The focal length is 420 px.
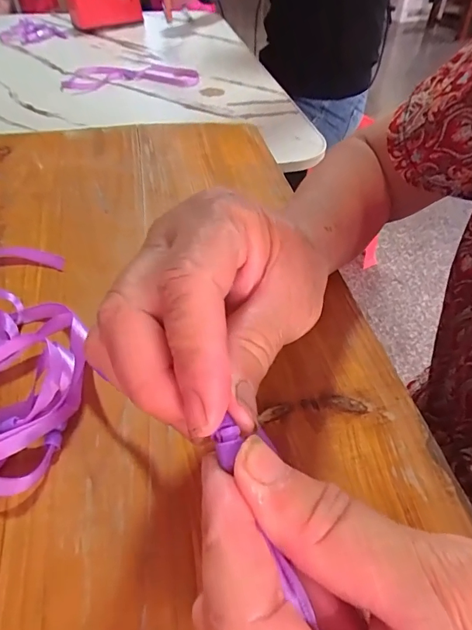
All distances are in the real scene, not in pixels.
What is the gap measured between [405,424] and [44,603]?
198 millimetres

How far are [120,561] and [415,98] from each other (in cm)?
33.5

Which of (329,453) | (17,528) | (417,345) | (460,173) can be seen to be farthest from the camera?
(417,345)

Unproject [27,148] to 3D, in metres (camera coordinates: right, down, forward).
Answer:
(-0.223, -0.179, 0.451)

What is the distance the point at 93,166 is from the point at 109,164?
0.055 feet

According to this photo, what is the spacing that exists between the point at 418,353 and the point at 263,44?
940mm

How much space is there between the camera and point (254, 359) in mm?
139

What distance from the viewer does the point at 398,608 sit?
0.090 meters

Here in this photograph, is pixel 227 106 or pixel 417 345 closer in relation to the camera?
pixel 227 106

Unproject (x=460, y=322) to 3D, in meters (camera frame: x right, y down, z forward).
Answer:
(0.169, 0.006, 0.317)

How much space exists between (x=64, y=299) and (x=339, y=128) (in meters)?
0.940

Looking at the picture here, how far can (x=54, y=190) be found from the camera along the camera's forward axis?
0.395 meters

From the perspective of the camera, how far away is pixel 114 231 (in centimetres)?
35.8

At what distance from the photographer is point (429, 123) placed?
28.0 cm

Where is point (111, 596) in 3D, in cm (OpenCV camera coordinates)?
(-5.2, 11.8, 17.6)

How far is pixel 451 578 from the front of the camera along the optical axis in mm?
92

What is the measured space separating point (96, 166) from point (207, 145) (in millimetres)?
122

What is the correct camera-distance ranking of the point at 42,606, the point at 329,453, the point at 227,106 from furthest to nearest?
the point at 227,106 → the point at 329,453 → the point at 42,606

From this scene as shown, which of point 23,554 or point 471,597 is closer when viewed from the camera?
point 471,597

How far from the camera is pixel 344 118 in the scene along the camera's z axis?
1033 mm

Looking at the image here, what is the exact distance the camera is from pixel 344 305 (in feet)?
1.003

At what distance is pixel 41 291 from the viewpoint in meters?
0.303

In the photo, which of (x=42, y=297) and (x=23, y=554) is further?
(x=42, y=297)
